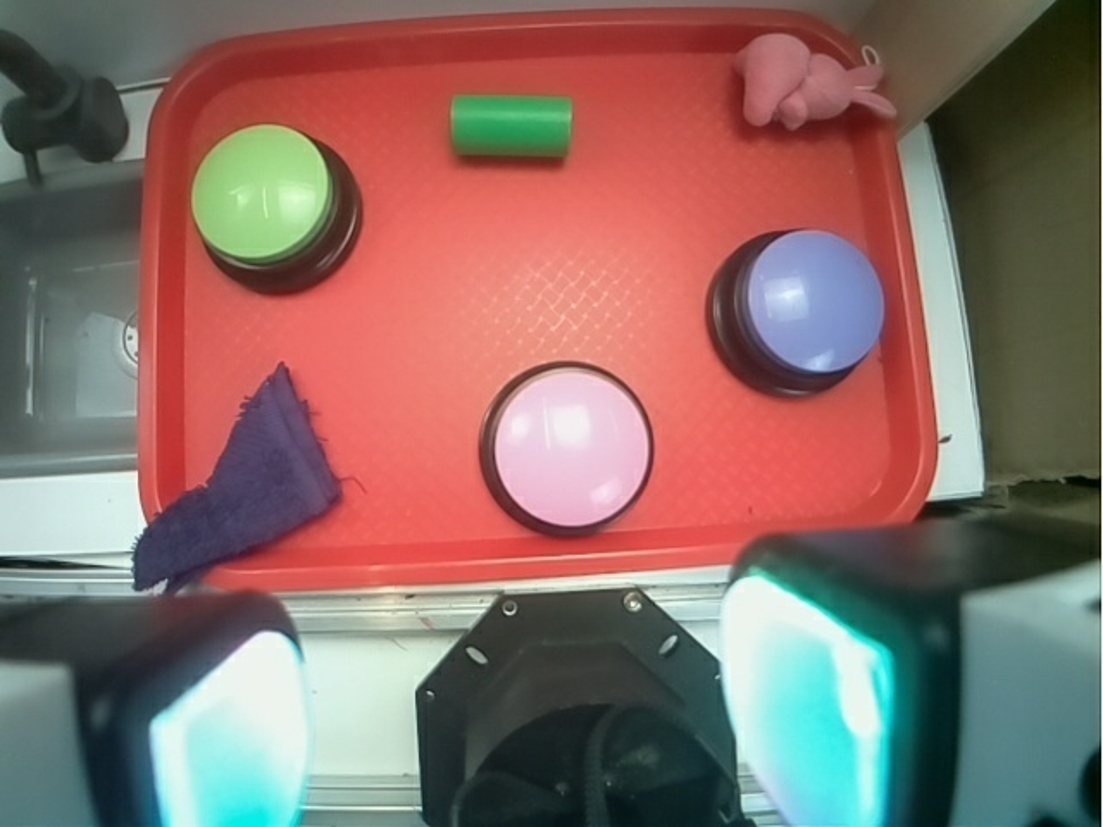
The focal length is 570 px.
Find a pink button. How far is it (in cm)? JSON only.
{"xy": [569, 445], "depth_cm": 26.8}
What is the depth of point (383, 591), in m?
0.287
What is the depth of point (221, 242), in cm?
27.3
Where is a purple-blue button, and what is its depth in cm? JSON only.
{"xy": [802, 309], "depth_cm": 27.4}
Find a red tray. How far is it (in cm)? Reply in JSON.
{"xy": [433, 293], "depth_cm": 30.1}
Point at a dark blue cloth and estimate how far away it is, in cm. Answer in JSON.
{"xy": [243, 481], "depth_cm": 28.3}
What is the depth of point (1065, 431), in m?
0.261
